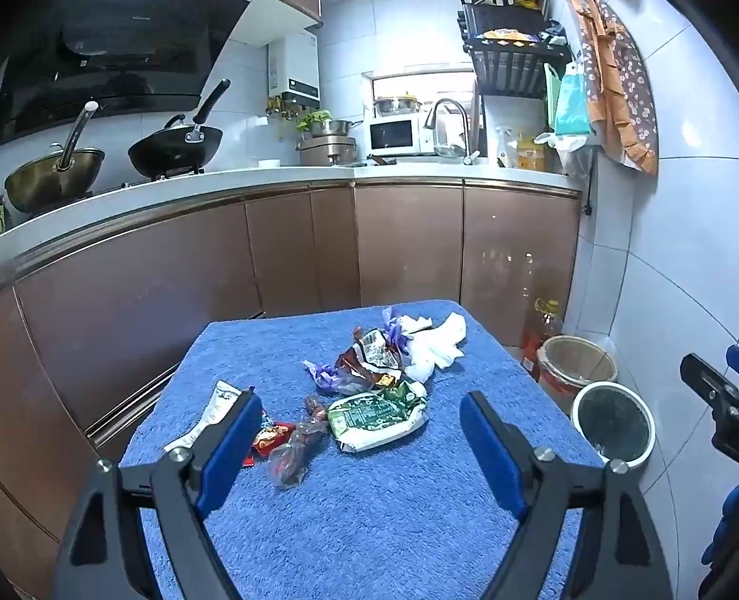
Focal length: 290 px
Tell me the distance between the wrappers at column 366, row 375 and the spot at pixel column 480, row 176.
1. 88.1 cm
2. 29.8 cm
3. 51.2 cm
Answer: 1
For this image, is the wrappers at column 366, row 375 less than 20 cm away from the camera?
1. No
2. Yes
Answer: 1
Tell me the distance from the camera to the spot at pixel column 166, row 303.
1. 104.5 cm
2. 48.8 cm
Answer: 2
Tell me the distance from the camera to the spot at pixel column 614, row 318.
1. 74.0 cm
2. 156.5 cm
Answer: 1
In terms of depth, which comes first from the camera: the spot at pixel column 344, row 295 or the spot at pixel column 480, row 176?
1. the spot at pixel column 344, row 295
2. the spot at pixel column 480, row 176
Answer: 2
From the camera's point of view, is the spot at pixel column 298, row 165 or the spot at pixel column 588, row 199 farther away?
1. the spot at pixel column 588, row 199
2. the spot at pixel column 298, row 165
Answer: 2
